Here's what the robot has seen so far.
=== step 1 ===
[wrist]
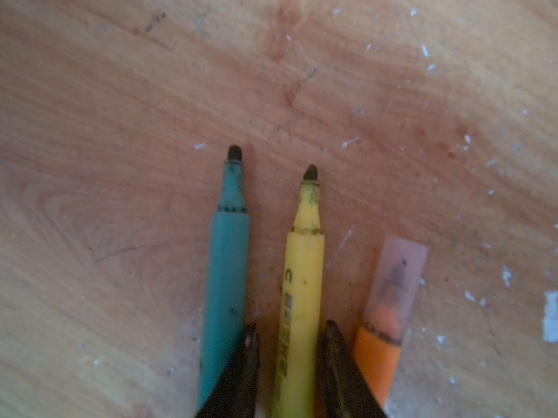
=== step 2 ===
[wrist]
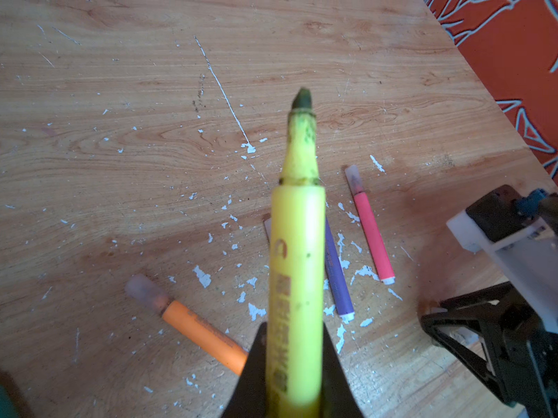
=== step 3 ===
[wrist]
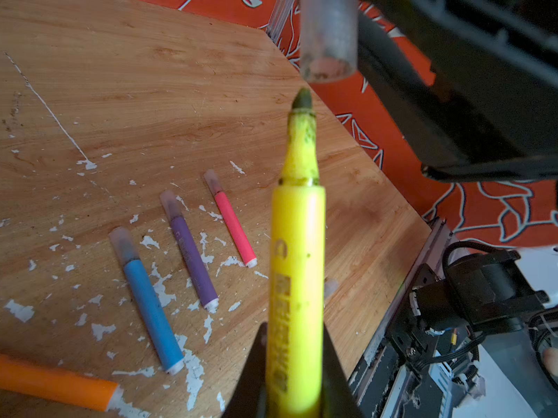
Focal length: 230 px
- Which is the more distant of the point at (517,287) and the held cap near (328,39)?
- The point at (517,287).
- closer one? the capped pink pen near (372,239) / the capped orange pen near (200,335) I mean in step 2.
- The capped orange pen.
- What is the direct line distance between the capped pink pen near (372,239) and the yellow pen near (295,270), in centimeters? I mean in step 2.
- About 22.8 centimetres.
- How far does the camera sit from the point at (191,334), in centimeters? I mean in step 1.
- About 10.2 centimetres.
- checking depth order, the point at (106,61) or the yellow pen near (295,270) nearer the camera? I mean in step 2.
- The yellow pen near (295,270).
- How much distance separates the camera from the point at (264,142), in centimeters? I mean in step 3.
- About 42.3 centimetres.
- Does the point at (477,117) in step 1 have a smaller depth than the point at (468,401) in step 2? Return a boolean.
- True
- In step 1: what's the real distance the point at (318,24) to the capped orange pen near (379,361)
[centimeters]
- About 13.6 centimetres.
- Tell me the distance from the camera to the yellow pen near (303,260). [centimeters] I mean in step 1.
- About 8.9 centimetres.
